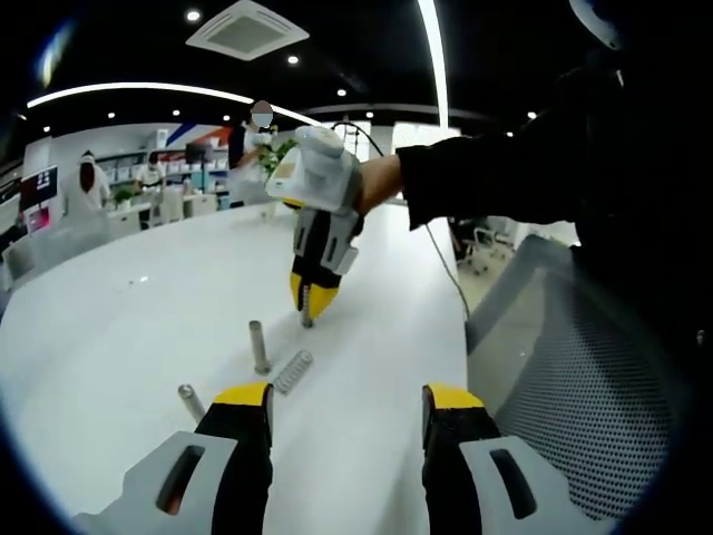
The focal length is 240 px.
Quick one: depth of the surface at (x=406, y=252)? Roughly 0.643 meters.
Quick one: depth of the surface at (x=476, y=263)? Roughly 3.385 meters.
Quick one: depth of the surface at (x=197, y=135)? Roughly 3.222 meters.
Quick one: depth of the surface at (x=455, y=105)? Roughly 3.216 meters.
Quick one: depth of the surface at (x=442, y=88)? Roughly 2.695 meters.
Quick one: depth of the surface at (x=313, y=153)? Roughly 0.169 meters.
